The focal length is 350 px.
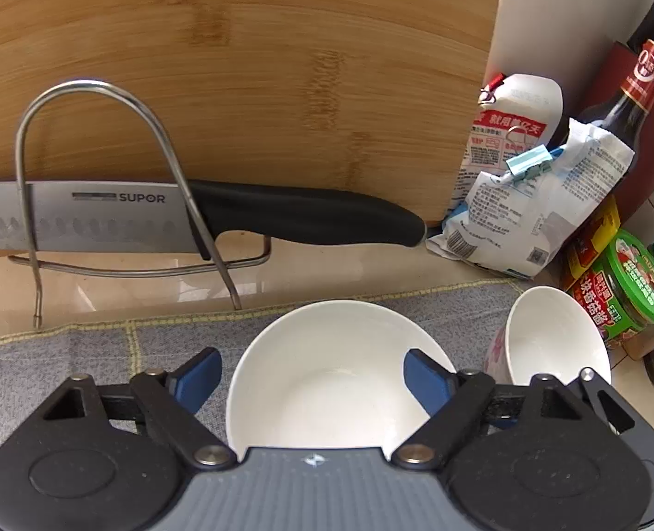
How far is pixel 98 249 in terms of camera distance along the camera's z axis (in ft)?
0.506

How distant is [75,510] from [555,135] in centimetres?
35.4

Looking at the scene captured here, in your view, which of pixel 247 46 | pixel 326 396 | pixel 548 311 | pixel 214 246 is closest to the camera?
pixel 247 46

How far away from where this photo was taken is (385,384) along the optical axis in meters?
0.187

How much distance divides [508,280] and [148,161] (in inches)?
11.00

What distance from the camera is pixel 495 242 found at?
0.248 metres

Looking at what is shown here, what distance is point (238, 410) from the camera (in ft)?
0.431

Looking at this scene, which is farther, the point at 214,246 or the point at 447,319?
the point at 447,319

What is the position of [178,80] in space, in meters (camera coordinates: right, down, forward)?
(-0.063, -0.080, 0.123)

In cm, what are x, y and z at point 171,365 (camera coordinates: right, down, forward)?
(-9.0, 5.8, 18.0)

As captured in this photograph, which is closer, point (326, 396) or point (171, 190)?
point (171, 190)

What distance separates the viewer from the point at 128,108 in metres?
0.119

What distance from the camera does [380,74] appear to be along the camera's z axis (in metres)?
0.150

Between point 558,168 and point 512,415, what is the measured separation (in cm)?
19.4

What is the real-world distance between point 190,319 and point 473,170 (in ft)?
0.767

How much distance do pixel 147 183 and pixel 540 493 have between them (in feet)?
0.548

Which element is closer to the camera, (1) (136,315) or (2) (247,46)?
(2) (247,46)

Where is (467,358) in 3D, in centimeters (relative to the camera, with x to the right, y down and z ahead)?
(10.0, 6.6, 22.5)

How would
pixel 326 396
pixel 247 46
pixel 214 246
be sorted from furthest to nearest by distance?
1. pixel 326 396
2. pixel 214 246
3. pixel 247 46

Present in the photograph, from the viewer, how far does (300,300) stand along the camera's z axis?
0.729 feet

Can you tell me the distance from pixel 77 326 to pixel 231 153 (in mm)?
148

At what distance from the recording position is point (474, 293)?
0.842ft

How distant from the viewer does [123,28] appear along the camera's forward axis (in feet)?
0.324
